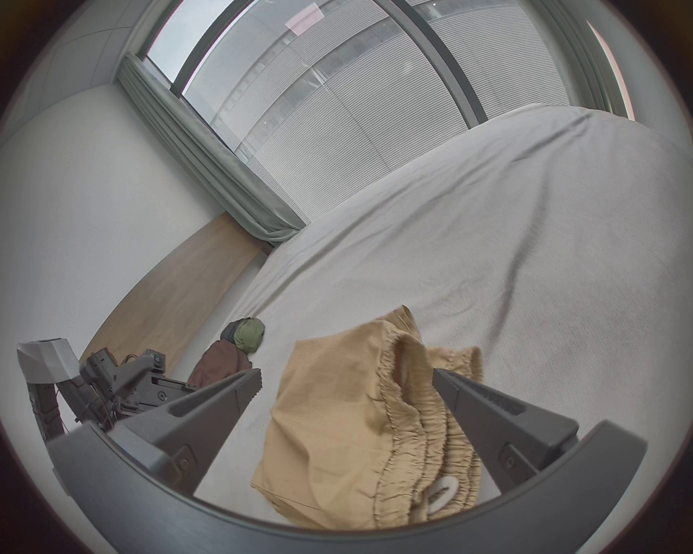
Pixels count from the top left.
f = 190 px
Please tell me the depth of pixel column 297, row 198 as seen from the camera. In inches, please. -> 50.0
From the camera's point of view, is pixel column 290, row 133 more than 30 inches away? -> yes
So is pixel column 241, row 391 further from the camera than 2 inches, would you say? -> yes
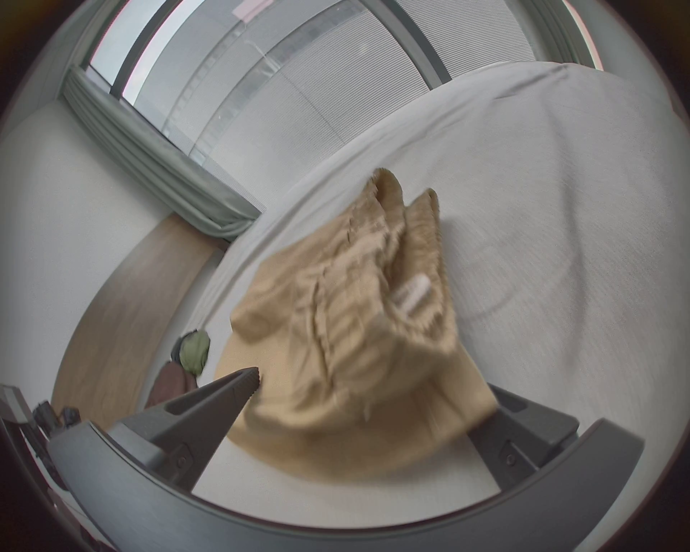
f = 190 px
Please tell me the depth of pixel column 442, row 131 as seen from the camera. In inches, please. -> 9.1
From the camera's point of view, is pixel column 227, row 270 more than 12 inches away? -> yes
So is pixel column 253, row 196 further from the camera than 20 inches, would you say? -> yes
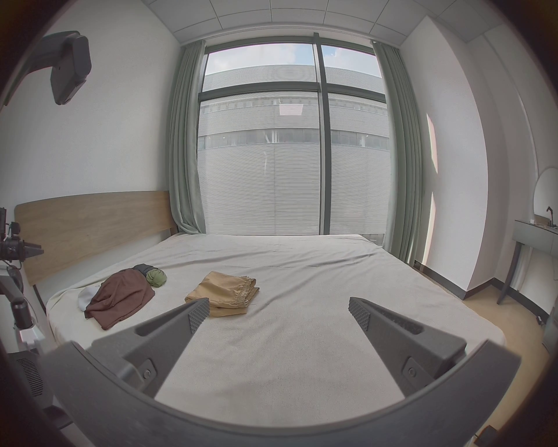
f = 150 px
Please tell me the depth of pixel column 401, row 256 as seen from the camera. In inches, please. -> 53.6
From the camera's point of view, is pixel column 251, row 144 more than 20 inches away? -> yes
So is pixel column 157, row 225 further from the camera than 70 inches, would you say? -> no
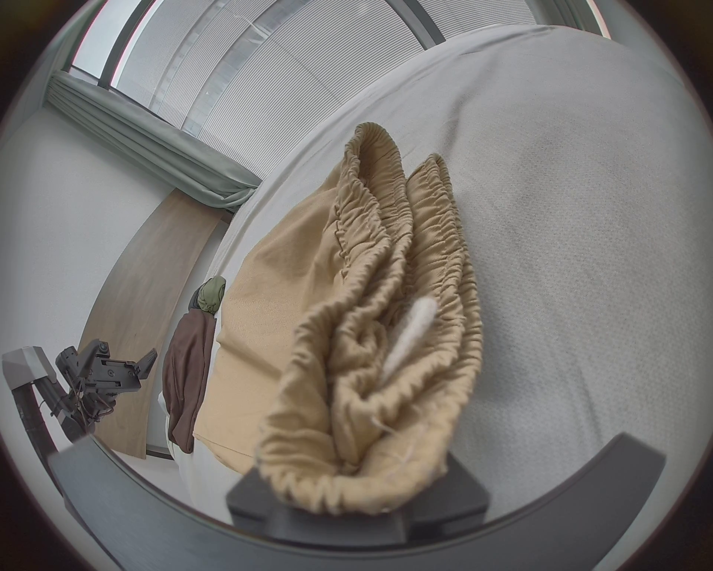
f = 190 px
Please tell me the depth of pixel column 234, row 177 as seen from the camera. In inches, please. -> 38.7
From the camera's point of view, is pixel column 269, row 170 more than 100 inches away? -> no
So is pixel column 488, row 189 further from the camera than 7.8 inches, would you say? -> no
